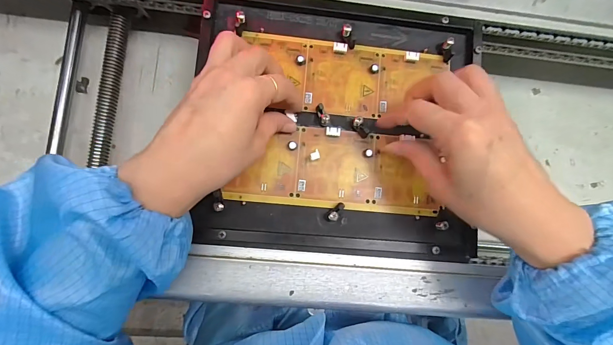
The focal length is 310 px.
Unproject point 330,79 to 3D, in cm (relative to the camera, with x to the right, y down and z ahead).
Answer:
(2.2, -8.9, 29.5)

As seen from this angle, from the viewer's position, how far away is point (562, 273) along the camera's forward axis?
0.185 m

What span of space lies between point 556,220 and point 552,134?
0.304m

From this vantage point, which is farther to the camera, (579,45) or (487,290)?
(579,45)

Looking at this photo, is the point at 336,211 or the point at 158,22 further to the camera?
the point at 158,22

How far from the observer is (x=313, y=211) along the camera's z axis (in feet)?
0.939

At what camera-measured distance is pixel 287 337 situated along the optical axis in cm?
22.5

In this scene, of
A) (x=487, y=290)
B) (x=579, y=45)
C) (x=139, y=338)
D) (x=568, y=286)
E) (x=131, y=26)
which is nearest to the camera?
(x=568, y=286)

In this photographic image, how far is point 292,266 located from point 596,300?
0.661 feet

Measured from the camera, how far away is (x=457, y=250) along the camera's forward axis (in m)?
0.285

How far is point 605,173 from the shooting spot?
0.422 metres

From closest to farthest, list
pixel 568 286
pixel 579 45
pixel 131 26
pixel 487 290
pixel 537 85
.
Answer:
pixel 568 286 → pixel 487 290 → pixel 579 45 → pixel 131 26 → pixel 537 85

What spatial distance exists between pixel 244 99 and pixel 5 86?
14.14 inches

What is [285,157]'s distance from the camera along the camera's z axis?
0.287 m

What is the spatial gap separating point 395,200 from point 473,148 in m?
0.107

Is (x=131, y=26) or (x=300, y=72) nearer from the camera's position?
(x=300, y=72)

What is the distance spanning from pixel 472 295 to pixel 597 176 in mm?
308

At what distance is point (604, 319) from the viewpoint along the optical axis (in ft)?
0.625

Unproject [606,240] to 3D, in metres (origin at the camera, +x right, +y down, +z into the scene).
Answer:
(0.183, 0.042, 0.189)

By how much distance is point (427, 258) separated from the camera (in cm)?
29.0

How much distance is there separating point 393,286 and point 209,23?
0.291 m

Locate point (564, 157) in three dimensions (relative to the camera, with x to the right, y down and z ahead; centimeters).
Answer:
(35.3, -2.1, 42.4)

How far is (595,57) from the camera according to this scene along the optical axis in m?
0.355
